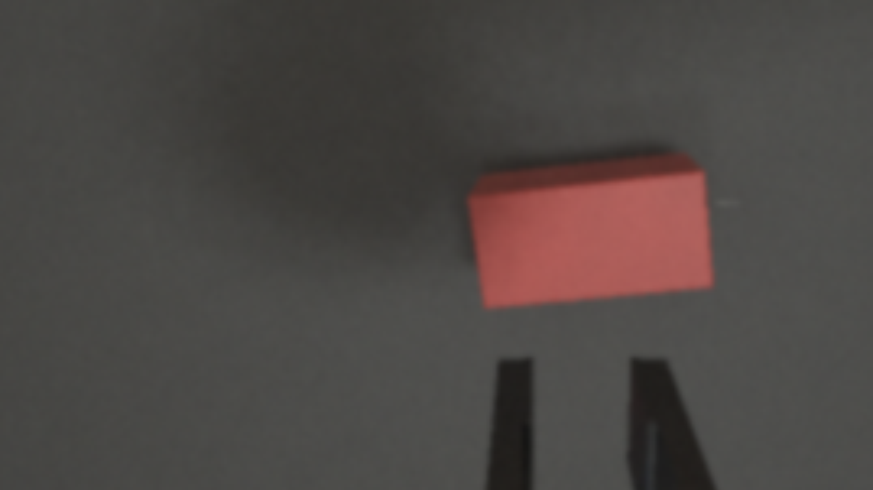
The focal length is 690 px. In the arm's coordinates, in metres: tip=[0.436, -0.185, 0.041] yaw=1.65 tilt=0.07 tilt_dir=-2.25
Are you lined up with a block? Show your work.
Block: at (592, 232)
Where the gripper would land: (574, 230)
Offset right in the image ~ 0.007 m
Offset up in the image ~ -0.001 m
Image right, in the arm's axes = (cos(yaw), sin(yaw)) = (cos(1.65), sin(1.65)) = (-0.079, 0.997)
Image up, in the arm's axes = (-sin(yaw), cos(yaw)) = (-0.997, -0.079)
Move = offset right * image right + offset up * image up = 0.007 * (-0.079, 0.997) + (-0.001) * (-0.997, -0.079) = (0.000, 0.007) m
New position = tip + move = (0.436, -0.185) + (0.000, 0.007) = (0.436, -0.178) m
Length of the move = sqrt(0.000**2 + 0.007**2) = 0.007 m
Lined up (within 0.02 m)? 0.007 < 0.02, so yes
